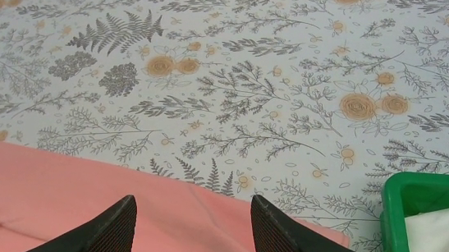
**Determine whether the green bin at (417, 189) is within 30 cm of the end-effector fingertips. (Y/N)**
Y.

